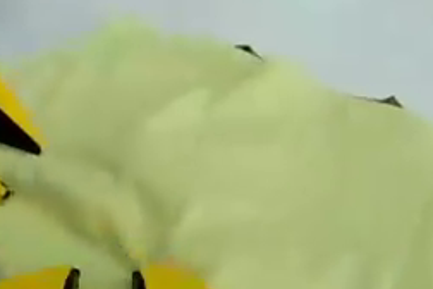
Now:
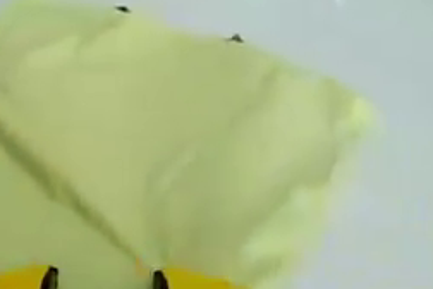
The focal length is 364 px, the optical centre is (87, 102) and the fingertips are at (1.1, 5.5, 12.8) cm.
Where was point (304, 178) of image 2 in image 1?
out of view
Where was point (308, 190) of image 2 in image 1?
out of view
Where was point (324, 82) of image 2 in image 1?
out of view
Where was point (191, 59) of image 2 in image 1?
[355, 130]
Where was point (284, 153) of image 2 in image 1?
out of view
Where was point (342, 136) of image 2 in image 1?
out of view
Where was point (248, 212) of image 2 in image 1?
out of view
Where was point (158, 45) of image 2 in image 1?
[314, 109]
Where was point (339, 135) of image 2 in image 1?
out of view
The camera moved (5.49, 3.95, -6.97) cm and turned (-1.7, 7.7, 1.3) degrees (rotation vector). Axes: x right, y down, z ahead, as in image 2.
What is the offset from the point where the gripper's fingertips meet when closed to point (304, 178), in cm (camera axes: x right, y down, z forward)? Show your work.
Same point in image 1: out of view, so can't triangulate
Estimated depth ≈ 14.8 cm
Right of the camera ≈ 10.3 cm
Down from the camera ≈ 3.6 cm
Offset = (right, down, depth) − fingertips = (10.3, 3.6, 14.8) − (1.1, 5.5, 12.8) = (9.2, -1.9, 2.0) cm
Between the fingers? no
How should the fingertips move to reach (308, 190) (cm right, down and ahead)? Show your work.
Same point in image 1: out of view, so can't triangulate
Estimated depth ≈ 14.3 cm
Right of the camera ≈ 10.3 cm
Down from the camera ≈ 4.0 cm
Offset = (right, down, depth) − fingertips = (10.3, 4.0, 14.3) − (1.1, 5.5, 12.8) = (9.2, -1.5, 1.5) cm
Between the fingers? no
